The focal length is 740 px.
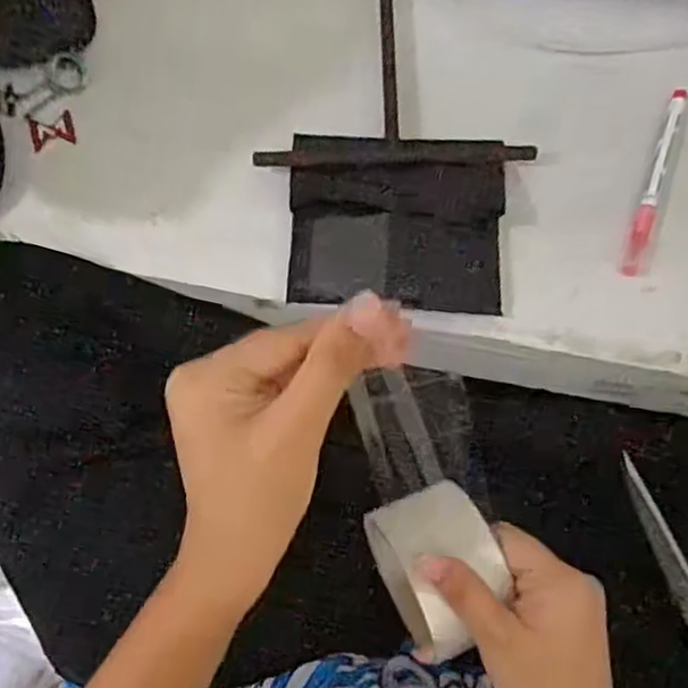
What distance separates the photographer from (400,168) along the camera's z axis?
496mm

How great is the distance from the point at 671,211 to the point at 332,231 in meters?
0.219

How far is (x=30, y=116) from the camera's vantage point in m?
0.523

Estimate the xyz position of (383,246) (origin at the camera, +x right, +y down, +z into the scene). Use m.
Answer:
(0.022, -0.059, 0.472)

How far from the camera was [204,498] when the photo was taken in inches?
10.56

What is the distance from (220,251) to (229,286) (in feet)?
0.086

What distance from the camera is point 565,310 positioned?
47.4cm

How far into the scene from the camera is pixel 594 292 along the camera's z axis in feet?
1.574

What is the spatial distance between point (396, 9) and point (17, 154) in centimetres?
28.8

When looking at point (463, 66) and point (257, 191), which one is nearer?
point (257, 191)

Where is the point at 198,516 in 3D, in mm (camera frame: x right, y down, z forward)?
(-56, 66, 271)

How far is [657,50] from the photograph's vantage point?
1.804ft

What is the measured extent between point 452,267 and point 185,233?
0.173m

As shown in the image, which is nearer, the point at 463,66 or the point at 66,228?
the point at 66,228

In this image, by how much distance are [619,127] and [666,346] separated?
0.156 metres

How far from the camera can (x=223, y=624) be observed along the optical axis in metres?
0.285

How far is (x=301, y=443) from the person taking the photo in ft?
0.880

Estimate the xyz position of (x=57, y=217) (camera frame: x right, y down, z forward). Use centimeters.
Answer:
(-19.4, -8.4, 49.1)

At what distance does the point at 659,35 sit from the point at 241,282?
33.8 centimetres

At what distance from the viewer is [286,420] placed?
0.265 metres
